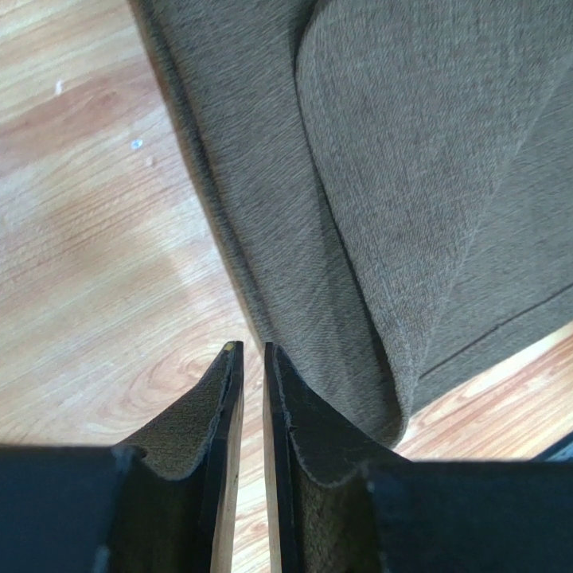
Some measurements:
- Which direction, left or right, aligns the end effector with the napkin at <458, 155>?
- right
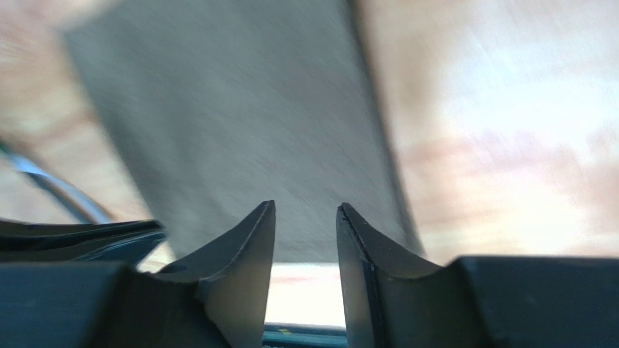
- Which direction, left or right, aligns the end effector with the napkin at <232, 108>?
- left
